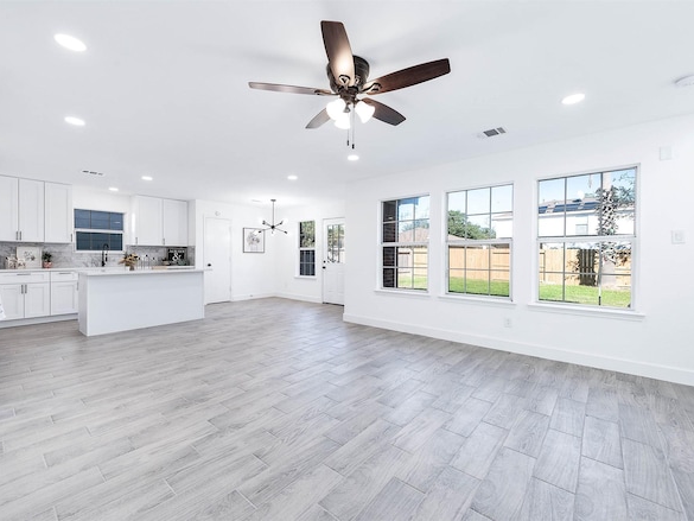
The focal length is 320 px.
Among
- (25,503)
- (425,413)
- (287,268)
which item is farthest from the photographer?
(287,268)

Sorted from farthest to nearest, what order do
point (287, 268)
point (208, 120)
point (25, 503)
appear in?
point (287, 268), point (208, 120), point (25, 503)

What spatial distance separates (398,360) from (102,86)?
392 cm

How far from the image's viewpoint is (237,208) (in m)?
8.44

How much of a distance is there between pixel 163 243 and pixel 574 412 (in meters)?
8.09

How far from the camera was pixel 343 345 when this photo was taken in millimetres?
4364

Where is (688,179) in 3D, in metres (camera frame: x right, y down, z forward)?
(3.36, -0.79, 3.21)

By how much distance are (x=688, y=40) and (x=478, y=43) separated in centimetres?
133

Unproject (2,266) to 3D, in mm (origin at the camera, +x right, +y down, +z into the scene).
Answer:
(-6341, 109, 5635)

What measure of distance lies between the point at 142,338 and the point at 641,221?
6.41 m

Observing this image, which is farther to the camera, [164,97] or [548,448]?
[164,97]

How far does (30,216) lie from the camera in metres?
5.59

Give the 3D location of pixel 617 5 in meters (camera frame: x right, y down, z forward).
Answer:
(1.50, -1.42, 1.80)

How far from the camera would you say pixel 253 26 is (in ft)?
6.24

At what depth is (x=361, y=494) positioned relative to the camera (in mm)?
1678

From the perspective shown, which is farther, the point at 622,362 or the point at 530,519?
the point at 622,362

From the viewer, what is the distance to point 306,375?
10.7 feet

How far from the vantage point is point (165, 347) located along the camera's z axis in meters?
4.19

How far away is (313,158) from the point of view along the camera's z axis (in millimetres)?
4464

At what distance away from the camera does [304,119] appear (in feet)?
10.4

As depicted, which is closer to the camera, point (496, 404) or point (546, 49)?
point (546, 49)

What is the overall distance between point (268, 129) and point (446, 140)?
82.0 inches

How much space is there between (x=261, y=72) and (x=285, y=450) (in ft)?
8.85
